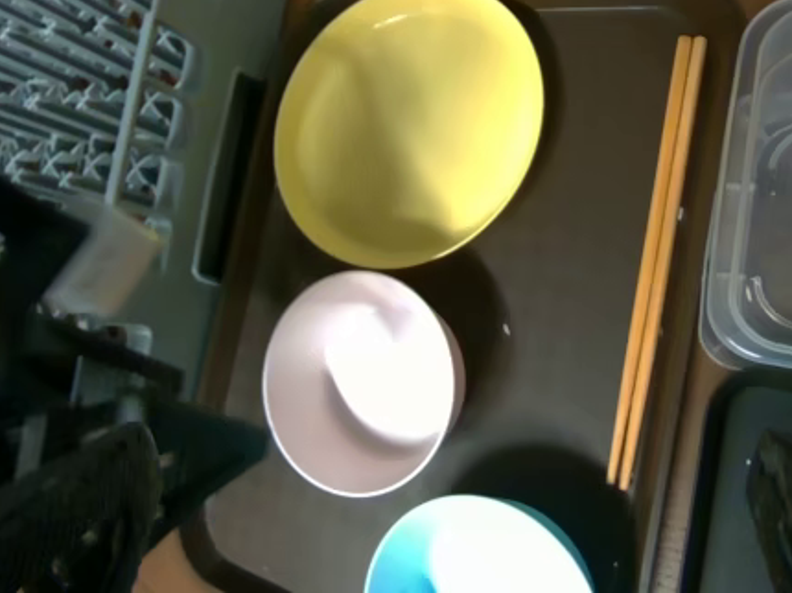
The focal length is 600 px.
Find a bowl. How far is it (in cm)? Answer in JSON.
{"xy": [363, 365], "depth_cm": 36.8}
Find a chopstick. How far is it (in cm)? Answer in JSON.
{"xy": [691, 46], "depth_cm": 32.1}
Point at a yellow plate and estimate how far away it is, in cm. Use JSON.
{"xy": [407, 124], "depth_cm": 38.6}
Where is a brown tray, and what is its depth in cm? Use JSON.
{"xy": [531, 291], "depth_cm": 33.8}
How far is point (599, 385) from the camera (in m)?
0.315
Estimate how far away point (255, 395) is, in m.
0.402
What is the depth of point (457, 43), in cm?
37.7
